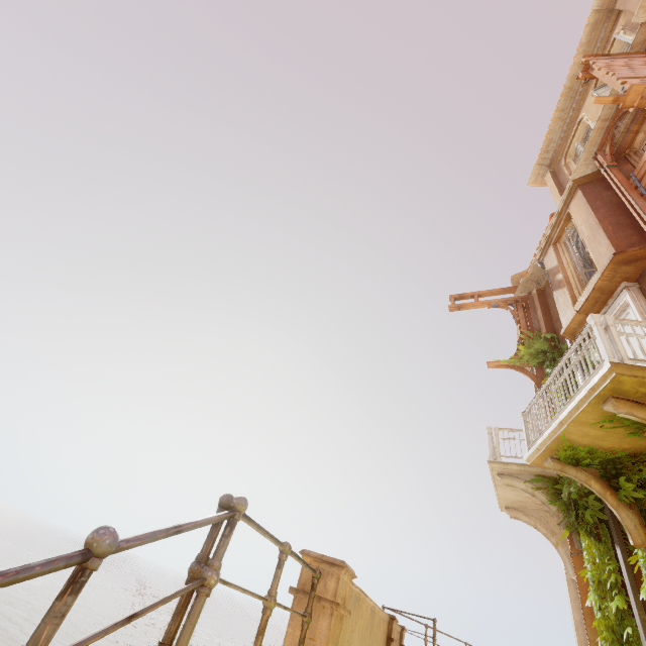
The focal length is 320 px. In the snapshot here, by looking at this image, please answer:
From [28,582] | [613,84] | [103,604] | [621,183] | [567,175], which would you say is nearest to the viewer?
[613,84]

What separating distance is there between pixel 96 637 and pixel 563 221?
13.6m

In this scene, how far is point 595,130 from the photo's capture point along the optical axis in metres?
9.34

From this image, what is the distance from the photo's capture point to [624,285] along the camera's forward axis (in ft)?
24.7

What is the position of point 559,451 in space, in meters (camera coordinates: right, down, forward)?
(4.73, 2.57, 6.45)

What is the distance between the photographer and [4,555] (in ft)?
248

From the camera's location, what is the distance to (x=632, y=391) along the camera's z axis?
4891 mm

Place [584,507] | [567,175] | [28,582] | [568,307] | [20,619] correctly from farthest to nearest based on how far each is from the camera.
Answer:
[28,582] > [20,619] > [567,175] > [568,307] > [584,507]

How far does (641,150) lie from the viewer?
8516 millimetres

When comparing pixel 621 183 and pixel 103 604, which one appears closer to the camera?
pixel 621 183

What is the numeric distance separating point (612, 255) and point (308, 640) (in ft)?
30.6

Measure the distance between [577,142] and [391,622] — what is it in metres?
15.8

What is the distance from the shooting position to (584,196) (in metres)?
9.42

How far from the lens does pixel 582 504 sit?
7422mm

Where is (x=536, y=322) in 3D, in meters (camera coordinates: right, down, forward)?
(8.12, -0.02, 12.28)

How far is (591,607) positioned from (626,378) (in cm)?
576

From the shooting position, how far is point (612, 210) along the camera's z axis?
8469 millimetres

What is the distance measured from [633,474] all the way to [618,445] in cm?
60

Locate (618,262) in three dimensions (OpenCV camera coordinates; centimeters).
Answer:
(682, -139, 746)

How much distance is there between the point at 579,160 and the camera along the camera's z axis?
9953 millimetres

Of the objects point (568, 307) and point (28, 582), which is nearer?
point (568, 307)

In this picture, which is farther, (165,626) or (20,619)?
(165,626)

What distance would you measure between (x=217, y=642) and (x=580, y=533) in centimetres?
9486
